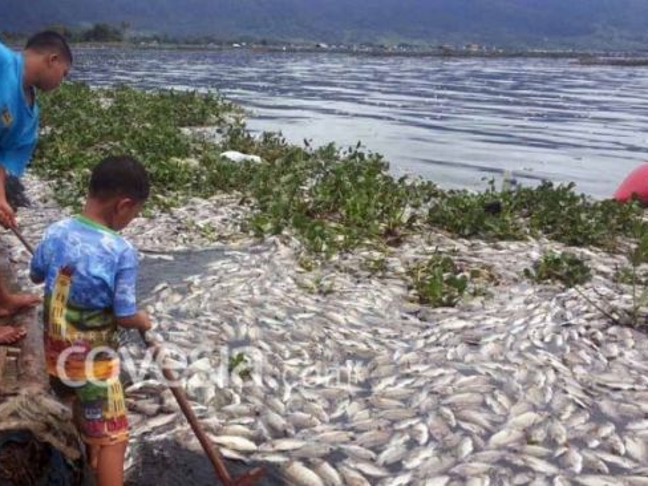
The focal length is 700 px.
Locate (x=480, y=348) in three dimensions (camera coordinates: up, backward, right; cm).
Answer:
(-96, -640, 141)

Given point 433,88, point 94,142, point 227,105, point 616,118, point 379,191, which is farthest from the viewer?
point 433,88

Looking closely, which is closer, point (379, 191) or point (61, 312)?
point (61, 312)

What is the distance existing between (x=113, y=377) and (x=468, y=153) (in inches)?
727

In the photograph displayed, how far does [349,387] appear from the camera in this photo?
559cm

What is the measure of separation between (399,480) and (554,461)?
3.59 feet

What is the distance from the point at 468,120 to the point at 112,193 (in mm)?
27705

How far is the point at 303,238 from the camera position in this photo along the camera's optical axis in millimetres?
9337

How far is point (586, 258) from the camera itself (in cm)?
940

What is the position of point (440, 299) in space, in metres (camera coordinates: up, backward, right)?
(-0.59, -7.38, 1.21)

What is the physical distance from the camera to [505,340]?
657 centimetres

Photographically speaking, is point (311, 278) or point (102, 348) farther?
point (311, 278)

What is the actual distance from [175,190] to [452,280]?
5.85m

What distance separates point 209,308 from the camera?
270 inches

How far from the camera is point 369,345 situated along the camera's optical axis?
6.33 m

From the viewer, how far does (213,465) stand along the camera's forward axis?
417 centimetres

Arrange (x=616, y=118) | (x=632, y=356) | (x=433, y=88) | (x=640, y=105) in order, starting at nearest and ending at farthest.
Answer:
(x=632, y=356), (x=616, y=118), (x=640, y=105), (x=433, y=88)

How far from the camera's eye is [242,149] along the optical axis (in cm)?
1650

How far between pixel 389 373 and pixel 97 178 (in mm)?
3236

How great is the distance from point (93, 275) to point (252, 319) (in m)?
3.26

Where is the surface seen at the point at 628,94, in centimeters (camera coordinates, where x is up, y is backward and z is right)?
(927, -4486, 1903)

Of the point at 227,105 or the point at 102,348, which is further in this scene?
the point at 227,105

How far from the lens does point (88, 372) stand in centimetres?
357
